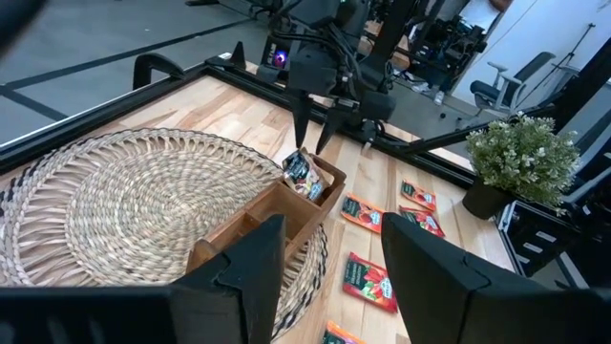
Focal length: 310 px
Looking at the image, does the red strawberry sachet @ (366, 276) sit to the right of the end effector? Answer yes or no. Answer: Yes.
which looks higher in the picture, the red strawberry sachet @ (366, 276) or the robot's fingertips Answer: The robot's fingertips.
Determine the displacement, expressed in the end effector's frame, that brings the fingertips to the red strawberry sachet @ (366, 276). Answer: Right 6.8 centimeters, then down 21.4 centimeters, then forward 24.6 centimeters.
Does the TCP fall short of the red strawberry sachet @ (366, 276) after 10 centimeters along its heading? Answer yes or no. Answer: Yes.
